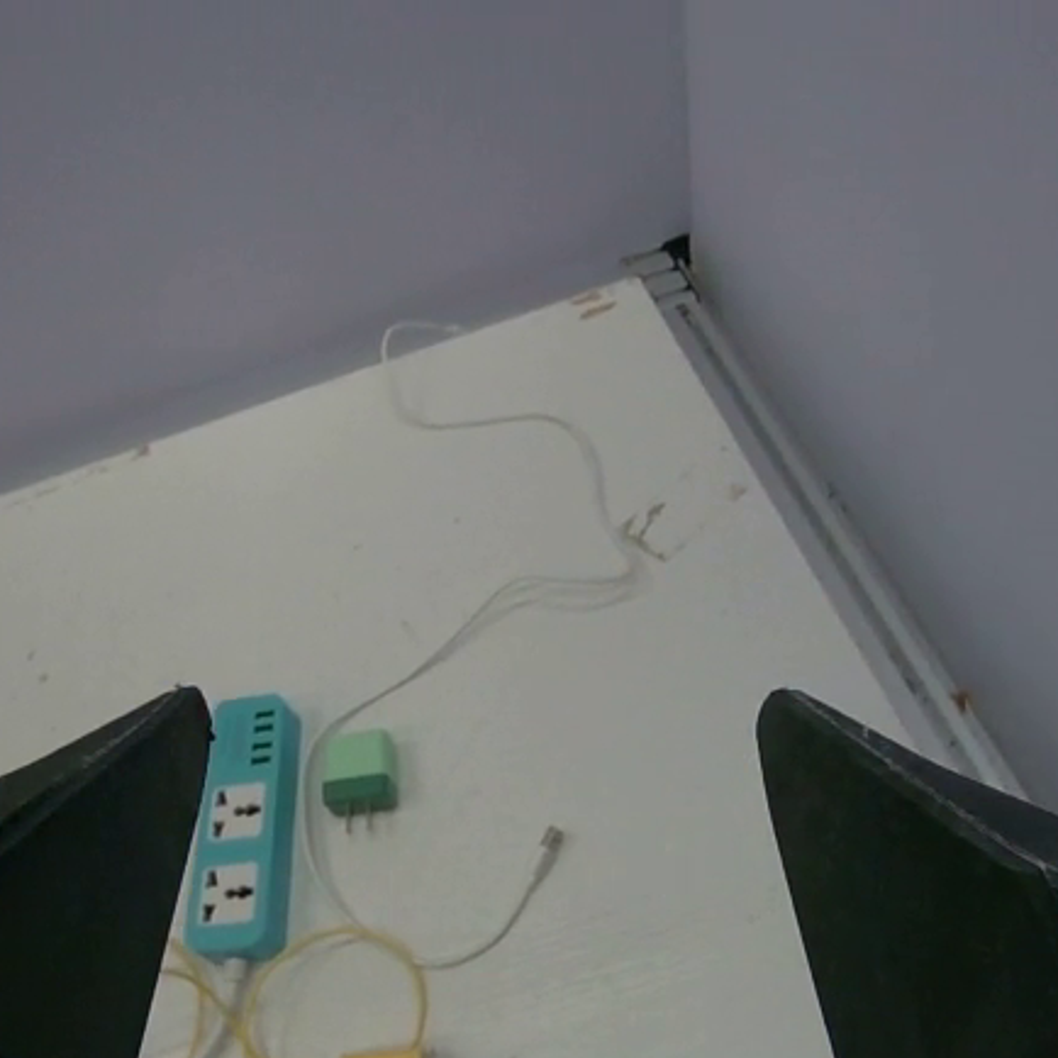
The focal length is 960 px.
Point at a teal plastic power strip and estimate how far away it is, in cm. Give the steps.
Location: (240, 893)
Edges: (233, 956), (256, 696)
Size in pixels = sqrt((256 - 233)**2 + (956 - 696)**2) = 261 px
Actual size ~ 15.7 cm
Distance = focal length * actual size / size in pixels = 960 * 15.7 / 261 = 57.7 cm
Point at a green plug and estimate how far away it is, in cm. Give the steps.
Location: (359, 759)
Edges: (356, 735), (360, 813)
Size in pixels = sqrt((360 - 356)**2 + (813 - 735)**2) = 78 px
Actual size ~ 4.7 cm
Distance = focal length * actual size / size in pixels = 960 * 4.7 / 78 = 57.8 cm
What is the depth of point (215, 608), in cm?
70.0
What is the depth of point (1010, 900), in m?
0.079
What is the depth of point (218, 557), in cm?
72.8
